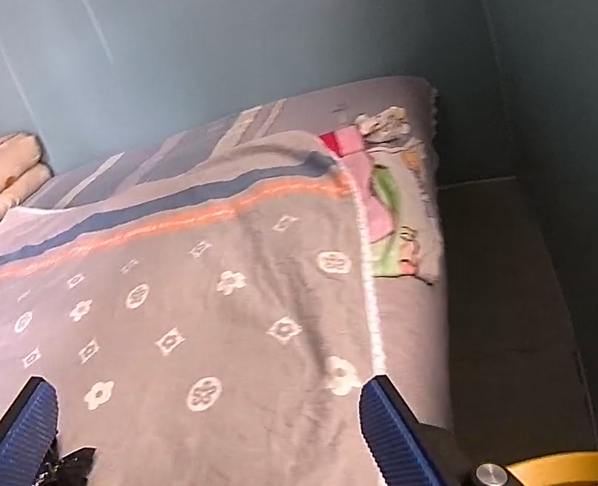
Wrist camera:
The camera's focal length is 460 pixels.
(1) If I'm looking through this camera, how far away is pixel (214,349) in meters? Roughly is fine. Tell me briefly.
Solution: Depth: 0.53 metres.
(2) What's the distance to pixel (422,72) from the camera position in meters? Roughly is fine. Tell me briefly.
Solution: 1.50 metres or so.
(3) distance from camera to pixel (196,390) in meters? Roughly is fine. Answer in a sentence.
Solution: The depth is 0.48 metres.
